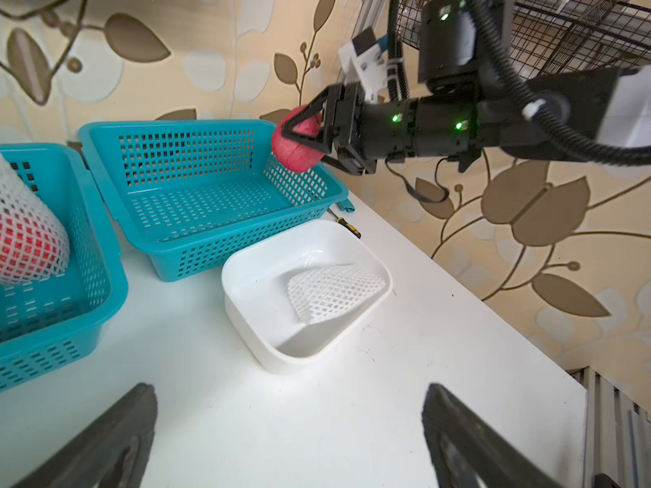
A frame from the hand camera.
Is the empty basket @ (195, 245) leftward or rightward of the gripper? Left
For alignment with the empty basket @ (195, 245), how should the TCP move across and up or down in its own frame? 4.1 inches to the left / 2.0 inches down
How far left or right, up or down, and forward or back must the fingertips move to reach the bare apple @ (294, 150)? 0.2 inches to the right / 1.2 inches up / 11.2 inches forward
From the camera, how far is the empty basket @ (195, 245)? About 11.8 inches
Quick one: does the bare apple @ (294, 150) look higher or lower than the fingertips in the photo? Higher
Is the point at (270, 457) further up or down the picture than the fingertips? Down
